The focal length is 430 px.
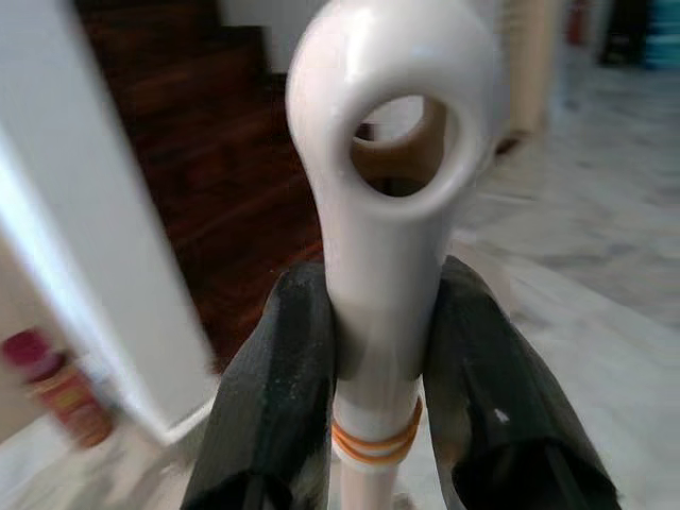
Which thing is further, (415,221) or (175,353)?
(175,353)

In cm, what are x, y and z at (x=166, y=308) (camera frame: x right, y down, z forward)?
(-34.0, 10.6, 82.9)

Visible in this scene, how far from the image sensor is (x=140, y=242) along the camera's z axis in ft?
2.574

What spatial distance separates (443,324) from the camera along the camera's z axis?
7.2 centimetres

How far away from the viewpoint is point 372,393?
0.090m

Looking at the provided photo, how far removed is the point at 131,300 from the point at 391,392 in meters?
0.804

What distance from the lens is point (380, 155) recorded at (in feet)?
0.227

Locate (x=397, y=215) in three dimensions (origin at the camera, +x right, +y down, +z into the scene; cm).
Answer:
(0.8, -0.5, 6.2)

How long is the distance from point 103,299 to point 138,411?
0.326 metres

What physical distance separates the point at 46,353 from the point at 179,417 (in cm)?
29.8

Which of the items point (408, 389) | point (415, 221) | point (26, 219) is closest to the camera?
point (415, 221)

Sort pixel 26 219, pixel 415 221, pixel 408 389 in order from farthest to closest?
pixel 26 219 > pixel 408 389 > pixel 415 221

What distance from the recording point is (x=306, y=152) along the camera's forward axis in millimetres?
61

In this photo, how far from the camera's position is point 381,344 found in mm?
79

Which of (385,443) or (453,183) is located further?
(385,443)

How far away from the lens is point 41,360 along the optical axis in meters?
0.874

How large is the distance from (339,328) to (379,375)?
14mm

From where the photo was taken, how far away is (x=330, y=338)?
0.235 ft

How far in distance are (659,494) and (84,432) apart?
45.23 inches

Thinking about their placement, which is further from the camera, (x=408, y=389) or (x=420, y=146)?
(x=408, y=389)

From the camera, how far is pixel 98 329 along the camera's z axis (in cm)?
82.4

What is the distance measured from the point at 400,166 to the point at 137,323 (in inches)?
33.04

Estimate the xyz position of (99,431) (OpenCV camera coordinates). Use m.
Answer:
(-0.555, 0.405, 0.982)
